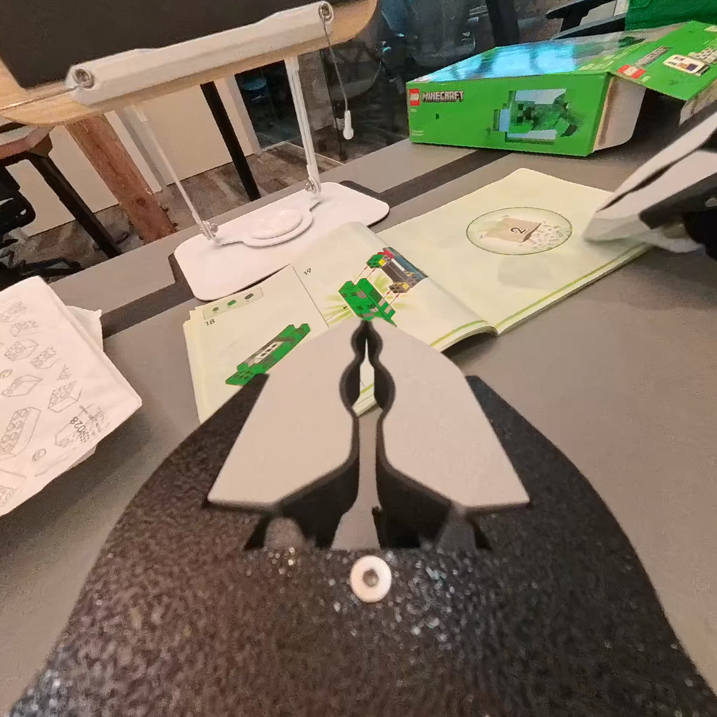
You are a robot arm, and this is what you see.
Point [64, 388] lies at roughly 21.1 centimetres from the camera.
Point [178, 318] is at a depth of 30.9 centimetres.
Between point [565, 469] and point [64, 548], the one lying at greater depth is point [64, 548].
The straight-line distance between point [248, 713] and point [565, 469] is 6.5 centimetres.
